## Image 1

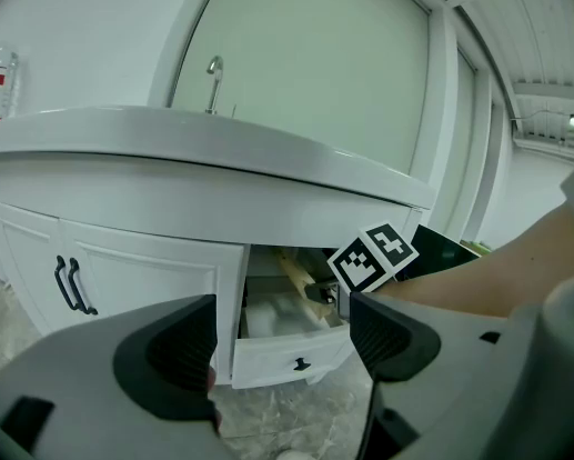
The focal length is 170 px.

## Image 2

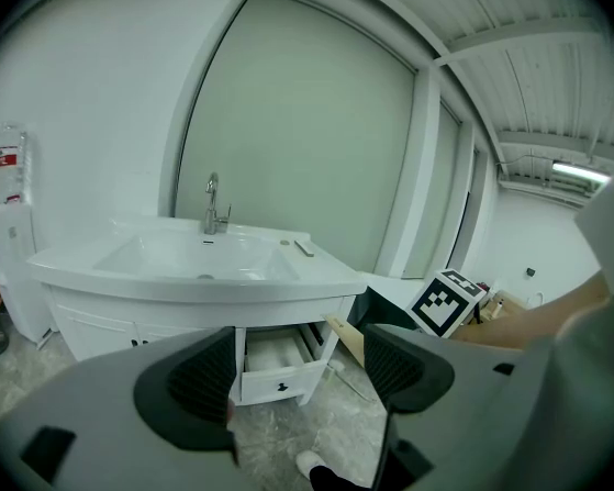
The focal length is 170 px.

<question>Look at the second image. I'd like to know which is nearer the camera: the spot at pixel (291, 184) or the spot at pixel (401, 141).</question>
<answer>The spot at pixel (291, 184).</answer>
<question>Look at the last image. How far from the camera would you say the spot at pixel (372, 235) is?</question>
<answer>Around 51.8 in.</answer>
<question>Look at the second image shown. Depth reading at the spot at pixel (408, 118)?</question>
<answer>Around 43.4 in.</answer>
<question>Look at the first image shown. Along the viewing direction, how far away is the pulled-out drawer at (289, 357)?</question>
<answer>Around 11.5 in.</answer>
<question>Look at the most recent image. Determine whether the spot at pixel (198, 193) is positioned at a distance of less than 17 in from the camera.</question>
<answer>No.</answer>
